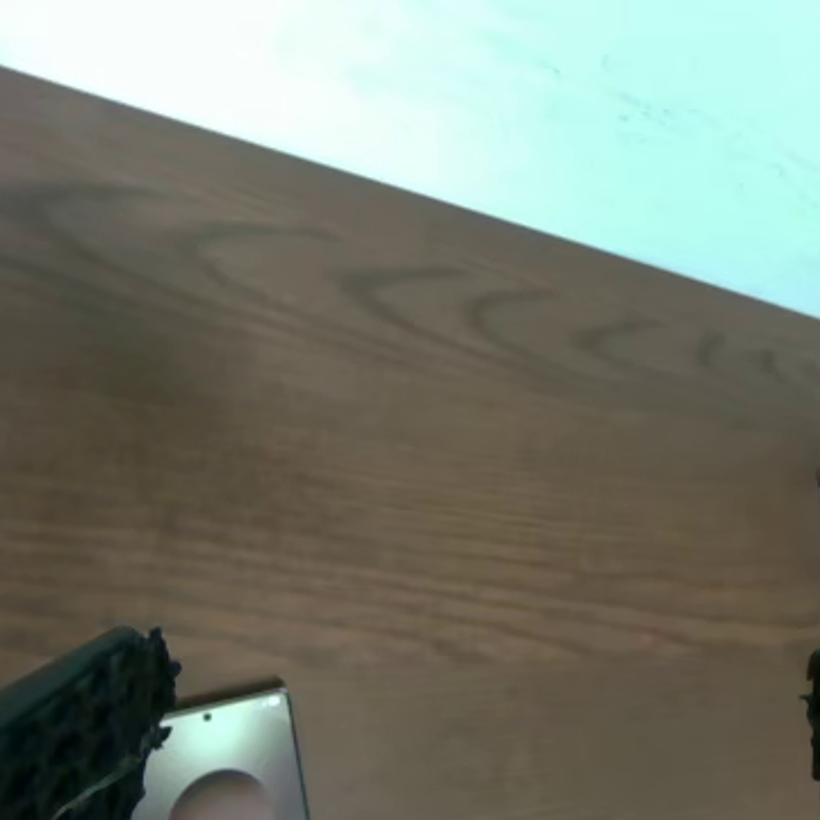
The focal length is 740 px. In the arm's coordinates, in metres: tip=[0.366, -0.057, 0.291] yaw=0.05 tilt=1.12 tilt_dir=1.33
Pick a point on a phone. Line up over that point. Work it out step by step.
Phone: at (222, 775)
Where the gripper would land: (129, 819)
Gap right in the picture ~ 0.033 m
Gap up in the picture ~ 0.018 m
Picture right, in the arm's axes = (cos(yaw), sin(yaw)) = (cos(0.05), sin(0.05)) = (0.999, 0.050)
Picture up, in the arm's axes = (-sin(yaw), cos(yaw)) = (-0.050, 0.999)
Move = gap right * picture right + gap up * picture up = 0.033 * (0.999, 0.050) + 0.018 * (-0.050, 0.999) = (0.032, 0.020) m
New position = tip + move = (0.366, -0.057) + (0.032, 0.020) = (0.398, -0.037) m
Length of the move = sqrt(0.032**2 + 0.020**2) = 0.038 m
Already lined up (within 0.02 m)? 0.038 >= 0.02, so no
